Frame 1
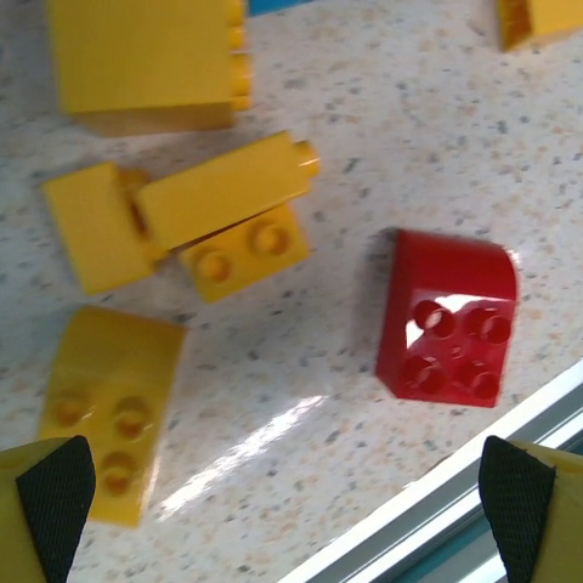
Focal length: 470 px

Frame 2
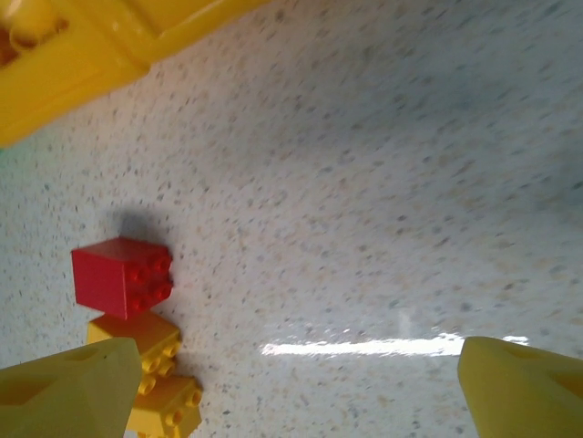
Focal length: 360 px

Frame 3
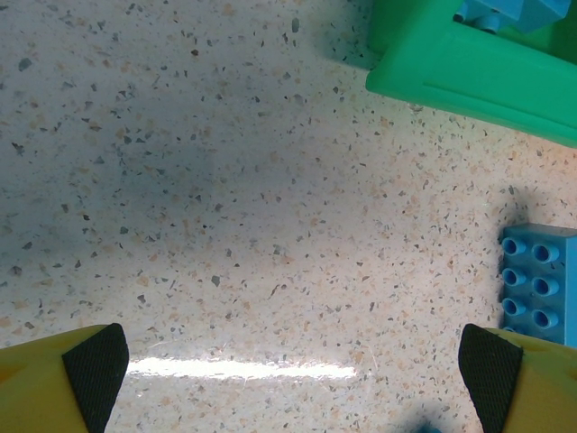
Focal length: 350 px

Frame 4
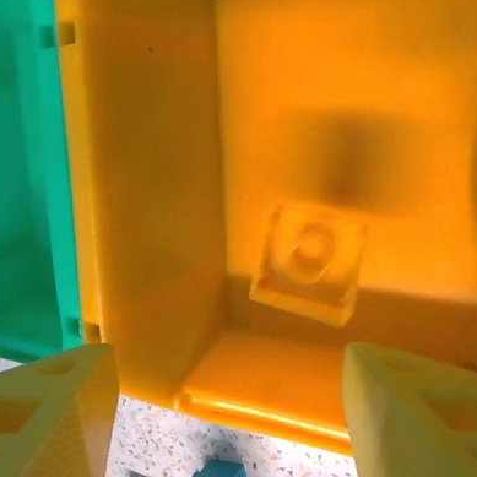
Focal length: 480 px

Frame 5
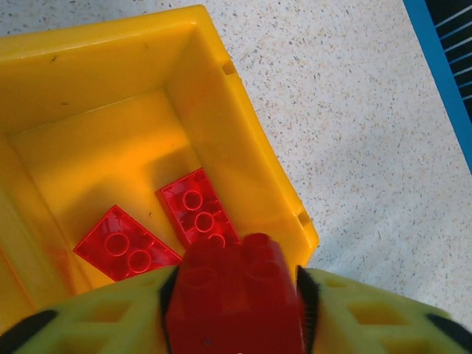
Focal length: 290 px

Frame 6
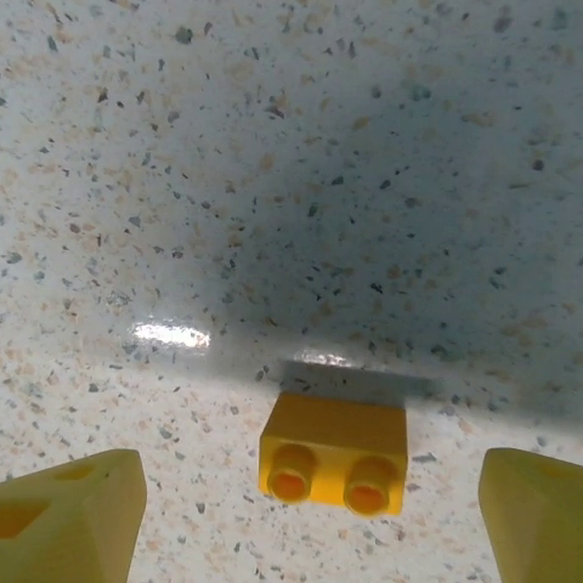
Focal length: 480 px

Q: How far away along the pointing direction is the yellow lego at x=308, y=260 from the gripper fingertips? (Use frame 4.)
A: 8.7 centimeters
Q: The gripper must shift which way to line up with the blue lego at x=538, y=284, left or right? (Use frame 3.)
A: Right
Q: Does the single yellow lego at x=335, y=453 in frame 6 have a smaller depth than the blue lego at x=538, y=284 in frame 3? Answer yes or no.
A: Yes
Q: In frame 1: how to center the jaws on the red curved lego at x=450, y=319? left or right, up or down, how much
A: 4.5 centimeters to the right, then 0.6 centimeters up
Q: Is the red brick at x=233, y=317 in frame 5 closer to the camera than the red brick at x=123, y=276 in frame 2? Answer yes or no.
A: Yes
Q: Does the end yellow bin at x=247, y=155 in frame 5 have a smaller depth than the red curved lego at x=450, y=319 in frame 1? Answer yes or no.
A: No
